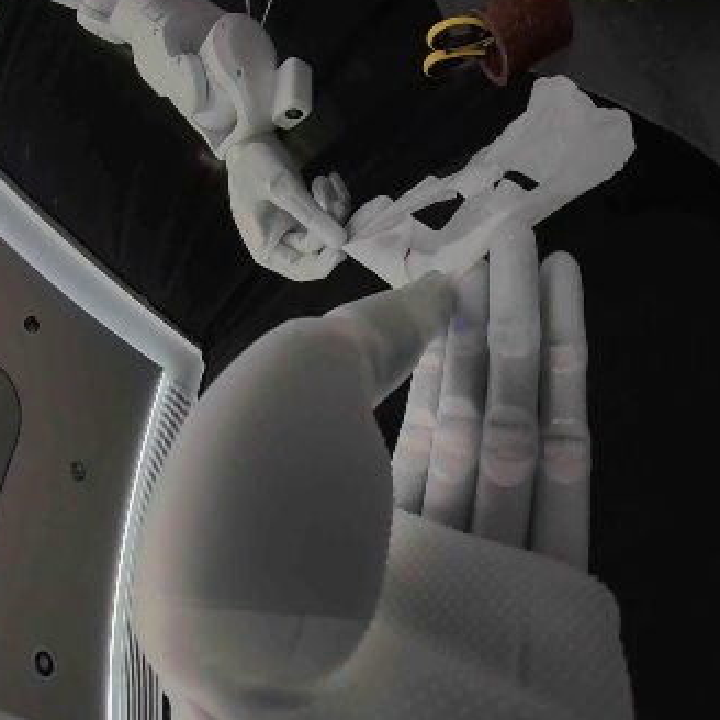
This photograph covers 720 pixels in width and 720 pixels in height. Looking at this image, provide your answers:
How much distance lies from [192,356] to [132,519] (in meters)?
0.619

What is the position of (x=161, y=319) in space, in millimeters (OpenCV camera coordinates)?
(-872, -148, 1134)

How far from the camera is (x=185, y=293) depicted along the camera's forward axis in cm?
110.5

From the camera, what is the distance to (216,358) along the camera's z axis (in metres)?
1.203

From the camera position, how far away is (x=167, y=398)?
1111 mm

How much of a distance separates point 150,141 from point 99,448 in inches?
34.84

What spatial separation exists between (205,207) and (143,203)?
247 millimetres

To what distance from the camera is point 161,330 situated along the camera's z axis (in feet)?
3.684

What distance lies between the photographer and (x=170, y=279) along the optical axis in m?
1.060

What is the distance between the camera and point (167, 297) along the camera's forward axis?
1100mm

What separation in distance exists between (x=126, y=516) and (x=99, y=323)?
604 mm

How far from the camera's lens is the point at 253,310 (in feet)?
3.599

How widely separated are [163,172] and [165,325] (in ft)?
1.770

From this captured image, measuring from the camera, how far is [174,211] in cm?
91.6

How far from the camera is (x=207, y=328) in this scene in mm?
1219

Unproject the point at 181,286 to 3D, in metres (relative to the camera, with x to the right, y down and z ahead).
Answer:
(-0.737, -0.247, 1.086)

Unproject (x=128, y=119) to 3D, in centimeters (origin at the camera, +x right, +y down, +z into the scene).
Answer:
(-77.2, -64.9, 69.5)
